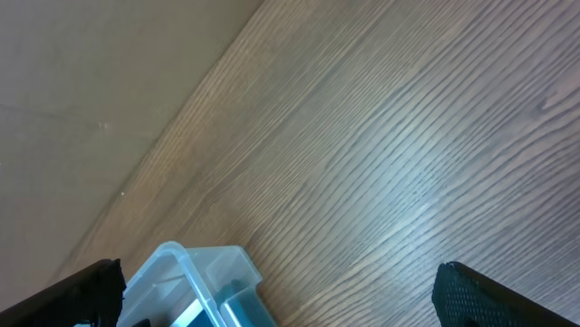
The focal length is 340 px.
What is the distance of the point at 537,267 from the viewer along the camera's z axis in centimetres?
34.3

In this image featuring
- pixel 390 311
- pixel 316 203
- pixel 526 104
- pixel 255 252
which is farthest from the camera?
pixel 255 252

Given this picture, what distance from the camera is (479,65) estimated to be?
0.38 m

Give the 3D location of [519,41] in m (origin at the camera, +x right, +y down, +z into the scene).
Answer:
(0.244, -0.131, 0.361)

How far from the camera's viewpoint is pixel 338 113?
1.471ft

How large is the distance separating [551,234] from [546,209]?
24 millimetres

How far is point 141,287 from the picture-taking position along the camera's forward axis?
42.2 cm

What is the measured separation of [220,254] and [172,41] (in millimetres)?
314

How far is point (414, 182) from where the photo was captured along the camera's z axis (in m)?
0.40

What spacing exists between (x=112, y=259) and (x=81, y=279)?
0.66 m

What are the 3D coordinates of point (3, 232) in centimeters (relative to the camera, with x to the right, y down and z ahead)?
(-48.0, 11.5, 54.3)

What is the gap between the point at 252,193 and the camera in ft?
1.65

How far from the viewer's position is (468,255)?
37.0 cm

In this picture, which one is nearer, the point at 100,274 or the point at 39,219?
the point at 100,274

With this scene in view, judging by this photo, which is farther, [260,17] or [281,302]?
[260,17]

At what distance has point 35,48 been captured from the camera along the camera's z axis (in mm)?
379

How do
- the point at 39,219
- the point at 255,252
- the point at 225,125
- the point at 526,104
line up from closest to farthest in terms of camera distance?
the point at 526,104
the point at 255,252
the point at 225,125
the point at 39,219

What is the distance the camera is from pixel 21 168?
0.48 m

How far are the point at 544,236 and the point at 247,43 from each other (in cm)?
45.3

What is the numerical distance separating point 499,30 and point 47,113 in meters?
0.57

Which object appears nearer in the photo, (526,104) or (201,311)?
(526,104)

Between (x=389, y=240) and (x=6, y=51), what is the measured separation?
0.49m

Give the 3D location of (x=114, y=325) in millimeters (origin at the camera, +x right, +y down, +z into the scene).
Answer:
(-48, 45, 91)
